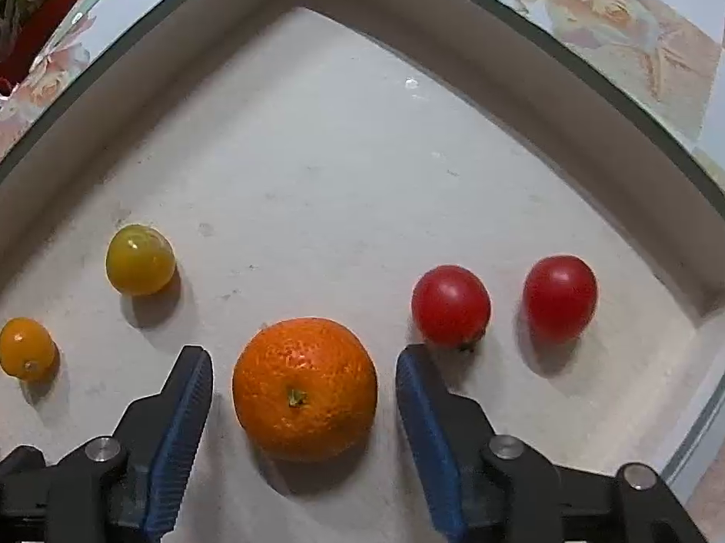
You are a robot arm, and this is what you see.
A gripper sweeps horizontally across the image from the left edge to the right edge. Which does it pass first, the tangerine at column 303, row 379 or the red cherry tomato at column 452, row 306?
Answer:
the tangerine
To narrow the gap between the tangerine at column 303, row 379 and the red cherry tomato at column 452, row 306 by nudging only the red cherry tomato at column 452, row 306, which side of the red cherry tomato at column 452, row 306 do you touch, right or left, in the camera's view?
Answer:
right
